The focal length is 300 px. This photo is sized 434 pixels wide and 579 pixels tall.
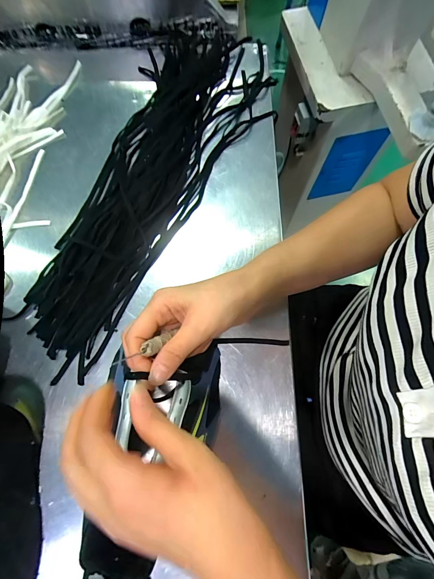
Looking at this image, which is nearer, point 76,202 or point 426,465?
point 426,465

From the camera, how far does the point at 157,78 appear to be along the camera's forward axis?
0.469 m

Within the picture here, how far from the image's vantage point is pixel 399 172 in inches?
12.50

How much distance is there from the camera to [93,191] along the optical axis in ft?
1.378

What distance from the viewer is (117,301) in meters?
0.369

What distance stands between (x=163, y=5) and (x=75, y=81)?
6.91 inches

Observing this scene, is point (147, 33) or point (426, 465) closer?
point (426, 465)

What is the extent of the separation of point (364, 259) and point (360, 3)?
2.826 ft

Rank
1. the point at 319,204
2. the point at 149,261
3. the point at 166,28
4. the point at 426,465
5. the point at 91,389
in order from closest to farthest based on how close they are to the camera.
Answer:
the point at 426,465 < the point at 91,389 < the point at 149,261 < the point at 166,28 < the point at 319,204

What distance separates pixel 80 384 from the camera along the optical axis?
34.4 cm

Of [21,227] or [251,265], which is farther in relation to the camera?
[21,227]

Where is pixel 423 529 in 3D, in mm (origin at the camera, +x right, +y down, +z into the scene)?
(122, 141, 178)

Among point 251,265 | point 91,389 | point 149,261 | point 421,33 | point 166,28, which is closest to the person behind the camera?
point 251,265

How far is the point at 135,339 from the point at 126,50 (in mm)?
505

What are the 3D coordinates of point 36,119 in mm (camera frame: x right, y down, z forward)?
(-267, -251, 447)

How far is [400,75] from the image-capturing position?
571 millimetres

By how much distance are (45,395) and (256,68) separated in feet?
1.982

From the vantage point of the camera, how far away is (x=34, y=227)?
0.401 m

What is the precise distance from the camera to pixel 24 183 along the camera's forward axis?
42.2cm

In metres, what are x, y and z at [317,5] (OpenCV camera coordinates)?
(0.232, -0.655, 0.696)

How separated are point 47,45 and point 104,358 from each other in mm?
532

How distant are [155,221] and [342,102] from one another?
0.491 m

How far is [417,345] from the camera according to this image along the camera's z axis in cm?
19.3
